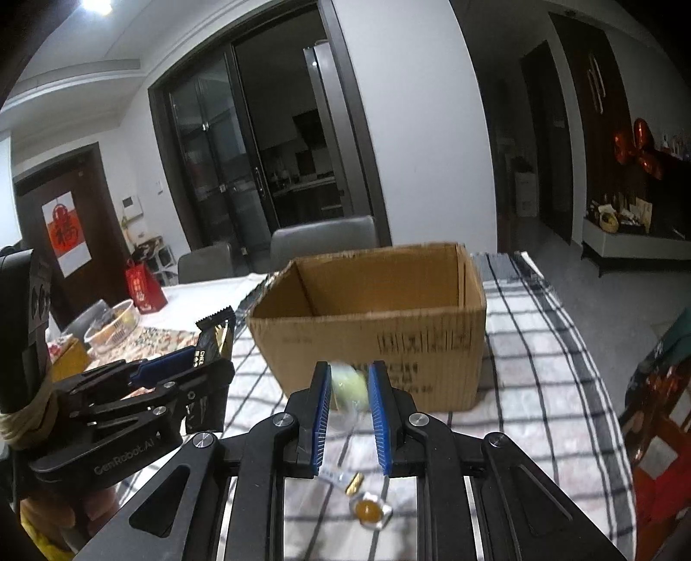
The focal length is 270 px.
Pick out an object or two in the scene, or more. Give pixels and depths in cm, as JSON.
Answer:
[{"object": "red bag", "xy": [144, 284], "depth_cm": 74.7}, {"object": "orange wrapped candy", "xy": [371, 508], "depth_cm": 18.8}, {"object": "small gold-ended candy", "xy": [352, 479], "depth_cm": 22.7}, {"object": "pale green wrapped candy", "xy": [349, 383], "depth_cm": 12.4}, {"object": "box", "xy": [371, 332], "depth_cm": 22.6}]

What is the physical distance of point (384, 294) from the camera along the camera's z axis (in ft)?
1.22

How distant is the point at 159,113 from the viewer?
4.218 ft

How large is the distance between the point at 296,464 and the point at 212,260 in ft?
3.28

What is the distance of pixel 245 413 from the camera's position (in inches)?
13.38

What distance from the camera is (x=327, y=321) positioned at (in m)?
0.23

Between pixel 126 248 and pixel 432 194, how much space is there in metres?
2.43

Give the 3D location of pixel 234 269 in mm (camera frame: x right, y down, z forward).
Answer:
(-409, -100, 880)

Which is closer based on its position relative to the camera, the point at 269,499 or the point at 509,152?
the point at 269,499

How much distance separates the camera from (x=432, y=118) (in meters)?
1.03

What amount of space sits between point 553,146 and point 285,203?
346.5 cm

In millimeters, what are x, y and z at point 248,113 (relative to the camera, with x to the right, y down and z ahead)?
(-642, -1164, 1304)

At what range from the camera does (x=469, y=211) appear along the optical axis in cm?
123.6

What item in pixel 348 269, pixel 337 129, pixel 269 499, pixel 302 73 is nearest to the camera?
pixel 269 499

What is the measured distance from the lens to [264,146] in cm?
329.4

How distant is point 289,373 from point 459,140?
1.29 metres

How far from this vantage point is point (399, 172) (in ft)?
4.04

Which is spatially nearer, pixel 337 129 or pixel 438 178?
pixel 438 178
